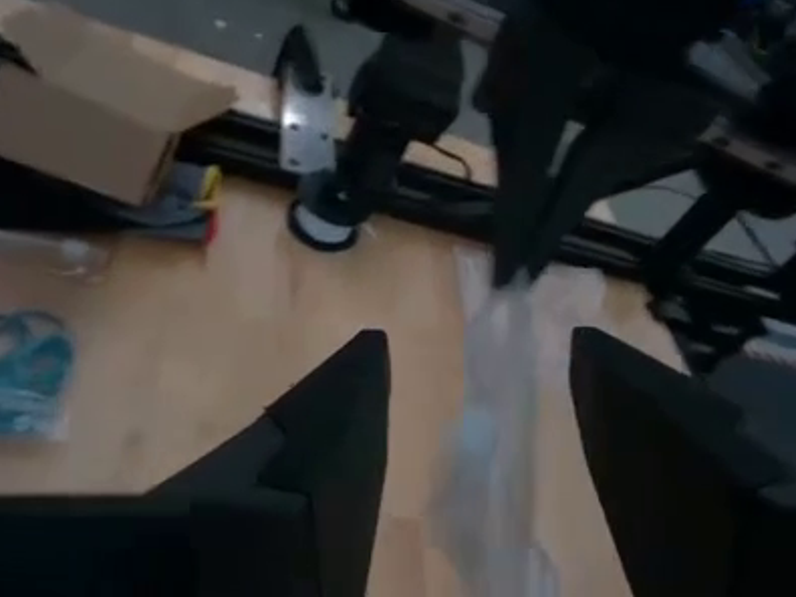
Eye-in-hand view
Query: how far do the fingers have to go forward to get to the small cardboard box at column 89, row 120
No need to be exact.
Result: 293mm
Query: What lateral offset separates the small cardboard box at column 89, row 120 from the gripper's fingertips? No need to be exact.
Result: left by 214mm
